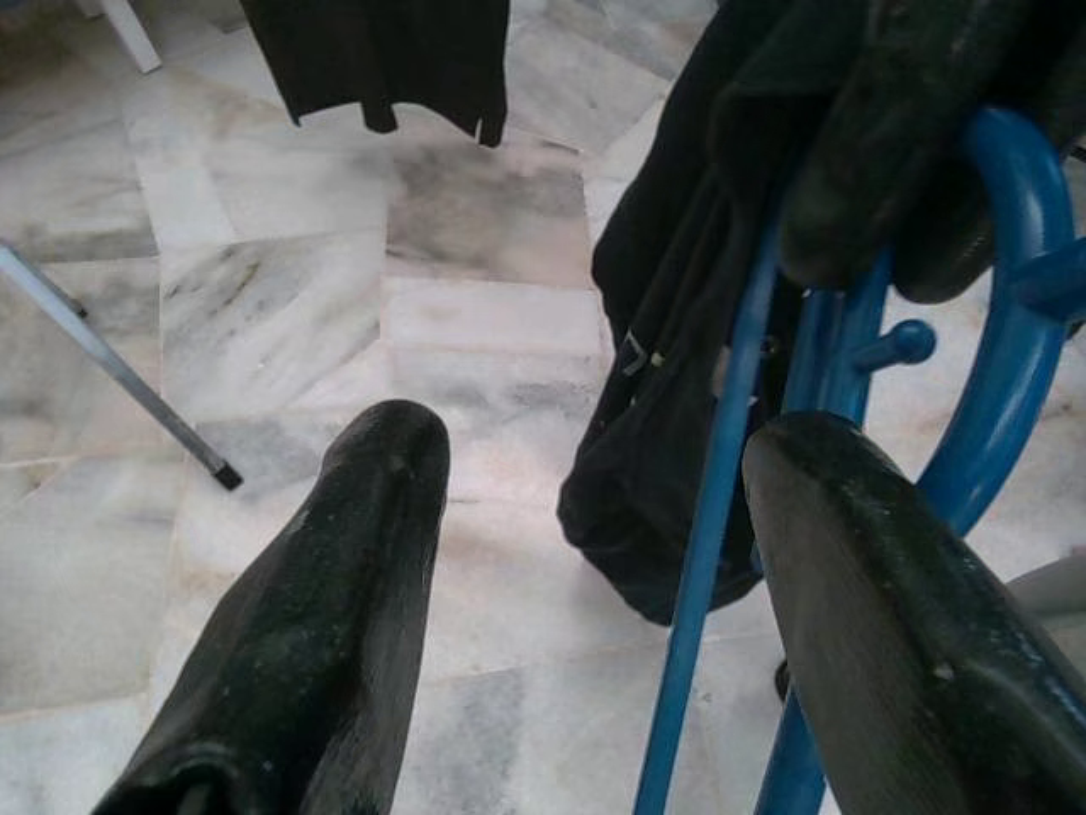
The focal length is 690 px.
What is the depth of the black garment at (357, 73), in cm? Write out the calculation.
Actual size ≈ 30.2 cm
Endpoints: (272, 73), (503, 73)
Size in the image = 503 − 272 = 231 px
Distance = focal length × actual size / size in the image = 690 × 30.2 / 231 = 90.2 cm
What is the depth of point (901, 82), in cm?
9.2
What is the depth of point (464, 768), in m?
0.69
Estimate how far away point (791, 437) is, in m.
0.09
